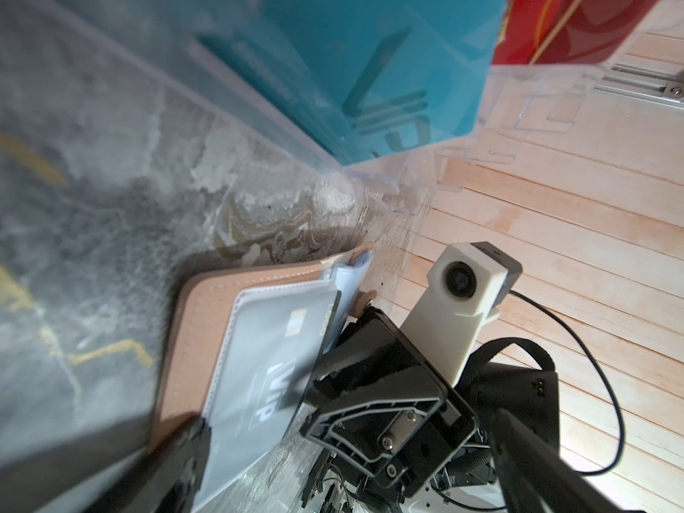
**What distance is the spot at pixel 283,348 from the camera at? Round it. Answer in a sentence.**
The estimated depth of the spot at pixel 283,348 from the camera is 13 cm.

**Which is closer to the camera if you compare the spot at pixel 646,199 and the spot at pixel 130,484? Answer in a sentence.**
Of the spot at pixel 646,199 and the spot at pixel 130,484, the shallower in depth is the spot at pixel 130,484.

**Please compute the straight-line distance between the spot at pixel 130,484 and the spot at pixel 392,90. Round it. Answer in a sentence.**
Going straight from the spot at pixel 130,484 to the spot at pixel 392,90 covers 10 cm.

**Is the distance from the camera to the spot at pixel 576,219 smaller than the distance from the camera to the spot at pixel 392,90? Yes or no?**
No

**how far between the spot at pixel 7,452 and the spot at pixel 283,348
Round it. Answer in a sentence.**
Taking depth into account, the spot at pixel 7,452 and the spot at pixel 283,348 are 8 cm apart.

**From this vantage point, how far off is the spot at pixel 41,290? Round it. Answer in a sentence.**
From the look of it, the spot at pixel 41,290 is 5 cm from the camera.

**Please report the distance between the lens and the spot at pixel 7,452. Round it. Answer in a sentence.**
From where the picture was taken, the spot at pixel 7,452 is about 5 cm away.

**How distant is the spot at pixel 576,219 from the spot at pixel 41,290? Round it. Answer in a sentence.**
The real-world distance between the spot at pixel 41,290 and the spot at pixel 576,219 is approximately 81 cm.

